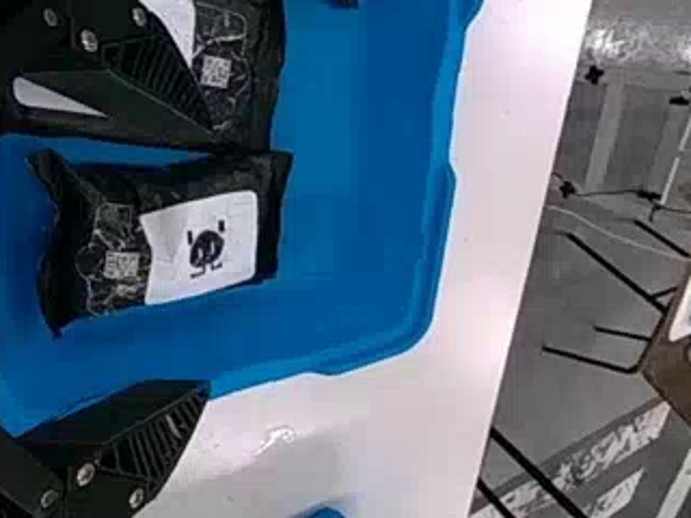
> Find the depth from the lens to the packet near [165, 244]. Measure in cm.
22 centimeters.
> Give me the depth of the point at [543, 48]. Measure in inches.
14 inches.
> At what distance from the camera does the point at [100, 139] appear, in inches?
9 inches.
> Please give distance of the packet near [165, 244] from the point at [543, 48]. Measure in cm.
32 centimeters.
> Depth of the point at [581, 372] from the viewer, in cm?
231 centimeters.
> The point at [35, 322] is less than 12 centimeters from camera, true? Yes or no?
No.
